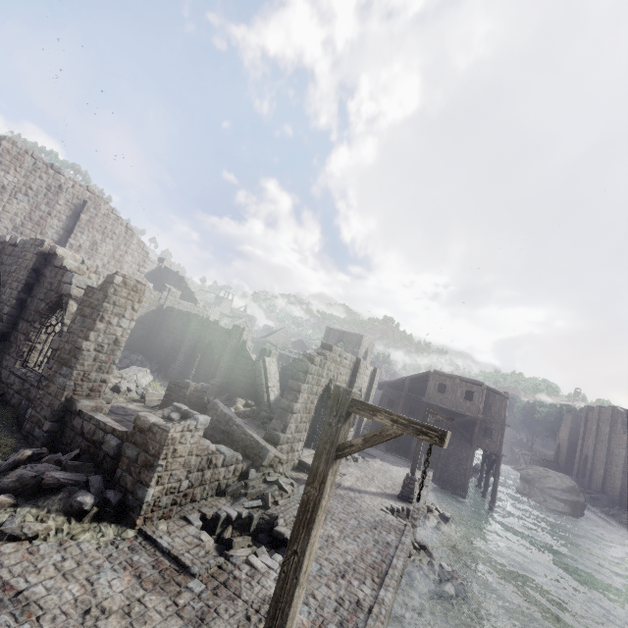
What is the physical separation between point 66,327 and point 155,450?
22.9 feet

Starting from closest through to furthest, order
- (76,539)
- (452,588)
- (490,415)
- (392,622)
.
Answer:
(76,539) → (392,622) → (452,588) → (490,415)

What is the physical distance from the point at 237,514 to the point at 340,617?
165 inches

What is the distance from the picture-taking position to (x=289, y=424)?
1433cm

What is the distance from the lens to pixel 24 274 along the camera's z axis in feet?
42.4

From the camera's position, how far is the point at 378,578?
28.9 feet

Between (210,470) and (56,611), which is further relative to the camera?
(210,470)

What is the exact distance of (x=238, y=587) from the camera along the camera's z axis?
6.85 m

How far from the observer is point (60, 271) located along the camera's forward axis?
12.6m

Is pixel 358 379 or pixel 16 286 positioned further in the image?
pixel 358 379

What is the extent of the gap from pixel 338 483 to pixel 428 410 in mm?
6196

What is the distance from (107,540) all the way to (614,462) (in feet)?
196

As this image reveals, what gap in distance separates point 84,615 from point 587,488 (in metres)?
65.4

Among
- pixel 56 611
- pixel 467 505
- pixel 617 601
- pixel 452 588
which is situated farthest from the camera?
pixel 467 505

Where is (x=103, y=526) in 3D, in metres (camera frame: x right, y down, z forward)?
(-4.83, 4.88, 7.21)

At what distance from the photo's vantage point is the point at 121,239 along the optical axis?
2567cm

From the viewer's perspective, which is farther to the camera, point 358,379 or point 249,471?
point 358,379

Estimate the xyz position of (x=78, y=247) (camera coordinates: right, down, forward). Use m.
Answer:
(-17.07, -4.79, 22.72)

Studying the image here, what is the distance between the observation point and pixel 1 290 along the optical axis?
13.9 m

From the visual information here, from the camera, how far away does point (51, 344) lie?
37.0 feet

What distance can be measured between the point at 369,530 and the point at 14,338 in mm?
15634

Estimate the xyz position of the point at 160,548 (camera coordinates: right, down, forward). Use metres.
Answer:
(-3.53, 5.39, 7.23)

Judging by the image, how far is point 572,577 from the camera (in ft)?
62.3
